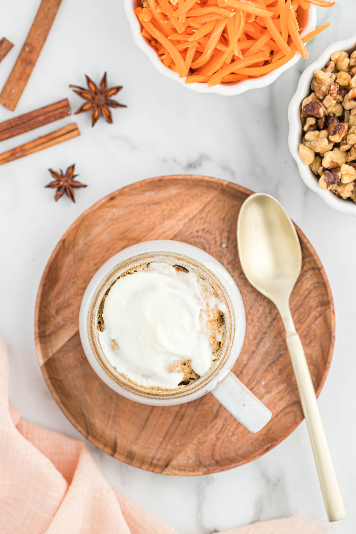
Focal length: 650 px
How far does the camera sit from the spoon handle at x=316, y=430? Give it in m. 0.368 metres.
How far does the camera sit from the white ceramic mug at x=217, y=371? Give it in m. 0.335 metres.
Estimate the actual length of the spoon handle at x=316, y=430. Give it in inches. 4.3 inches.
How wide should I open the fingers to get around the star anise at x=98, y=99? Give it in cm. 3.1 centimetres.
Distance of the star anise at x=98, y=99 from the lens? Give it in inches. 15.6 inches.
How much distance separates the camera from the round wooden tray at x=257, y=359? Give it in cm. 37.9 centimetres.
